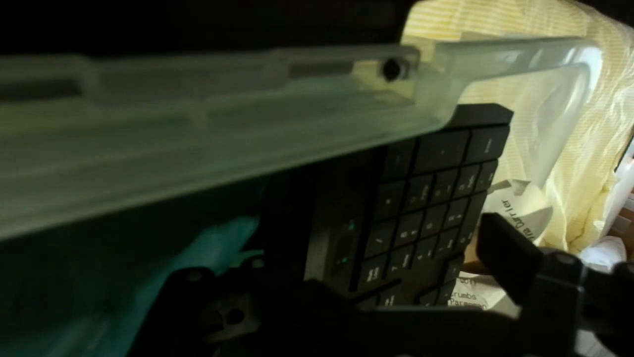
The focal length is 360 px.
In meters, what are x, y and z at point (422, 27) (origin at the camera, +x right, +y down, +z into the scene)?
(0.129, -0.193, 0.456)

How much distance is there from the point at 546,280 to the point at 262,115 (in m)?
0.09

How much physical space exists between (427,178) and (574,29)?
71.6 centimetres

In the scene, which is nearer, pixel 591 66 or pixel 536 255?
pixel 536 255

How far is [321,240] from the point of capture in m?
0.14

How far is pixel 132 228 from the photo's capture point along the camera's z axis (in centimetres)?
14.0

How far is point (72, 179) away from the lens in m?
0.06

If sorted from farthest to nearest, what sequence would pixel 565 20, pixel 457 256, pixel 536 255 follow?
pixel 565 20 → pixel 457 256 → pixel 536 255

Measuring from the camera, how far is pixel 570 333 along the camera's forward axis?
0.08 metres

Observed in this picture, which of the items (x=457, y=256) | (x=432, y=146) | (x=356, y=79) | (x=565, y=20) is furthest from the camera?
(x=565, y=20)

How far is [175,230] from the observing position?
154mm

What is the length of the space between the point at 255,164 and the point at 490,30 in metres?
0.56

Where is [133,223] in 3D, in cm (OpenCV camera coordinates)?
(-7.2, 1.6, 13.9)

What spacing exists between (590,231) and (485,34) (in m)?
0.99

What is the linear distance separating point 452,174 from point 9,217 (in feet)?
0.52

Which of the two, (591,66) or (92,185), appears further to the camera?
(591,66)

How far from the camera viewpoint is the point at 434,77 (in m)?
0.10

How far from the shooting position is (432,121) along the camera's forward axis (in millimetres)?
106

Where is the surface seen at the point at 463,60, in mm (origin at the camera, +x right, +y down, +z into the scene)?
(41, -34, 103)

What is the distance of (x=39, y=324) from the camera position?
125 millimetres

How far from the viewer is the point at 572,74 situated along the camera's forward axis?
0.16 m

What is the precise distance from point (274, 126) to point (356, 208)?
69 mm

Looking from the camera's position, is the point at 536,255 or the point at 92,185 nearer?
the point at 92,185
